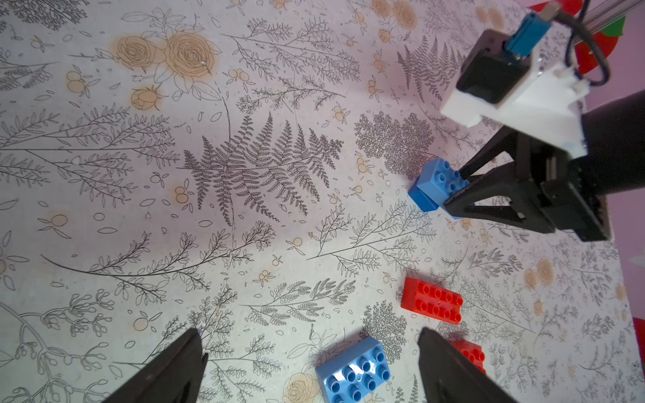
Looking at the image, is the top blue brick @ column 350, row 376 situated on the gripper's left or right?
Answer: right
Please tell me if, in the camera image, the end effector must shift up or down to be aimed at the top blue brick @ column 350, row 376.
Answer: down
How deep is the top blue brick @ column 350, row 376 relative to the fingertips, in the gripper's pointing direction?
Answer: about 2.0 inches
